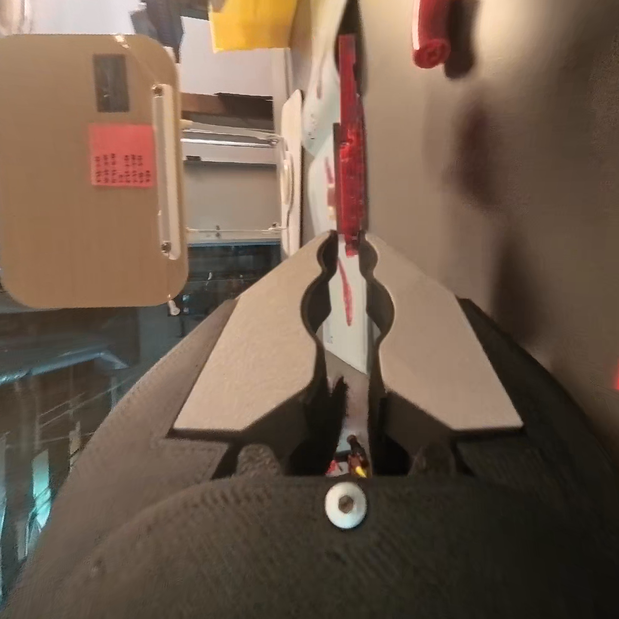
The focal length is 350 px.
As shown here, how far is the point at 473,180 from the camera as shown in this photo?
12.3cm

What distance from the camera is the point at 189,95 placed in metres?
2.66

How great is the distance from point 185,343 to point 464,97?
0.13 meters

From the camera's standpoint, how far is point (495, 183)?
111 millimetres

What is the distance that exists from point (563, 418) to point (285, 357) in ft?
0.19

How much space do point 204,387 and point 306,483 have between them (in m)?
0.03

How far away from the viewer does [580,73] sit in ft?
0.25

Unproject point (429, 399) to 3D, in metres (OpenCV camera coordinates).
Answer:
(0.024, 0.018, 0.070)

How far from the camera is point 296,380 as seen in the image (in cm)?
7.6

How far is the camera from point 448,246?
0.466 ft

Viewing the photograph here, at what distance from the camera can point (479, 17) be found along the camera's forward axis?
0.11 meters

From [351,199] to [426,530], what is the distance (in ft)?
0.36

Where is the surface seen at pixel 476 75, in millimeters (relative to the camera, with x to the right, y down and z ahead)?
(63, -88, 114)

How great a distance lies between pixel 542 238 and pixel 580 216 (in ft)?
0.04

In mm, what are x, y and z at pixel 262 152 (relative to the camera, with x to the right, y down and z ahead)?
(-558, -1941, 4111)

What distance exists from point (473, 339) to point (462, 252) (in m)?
0.07

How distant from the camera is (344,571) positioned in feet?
0.16

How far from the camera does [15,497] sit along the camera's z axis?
3.80m
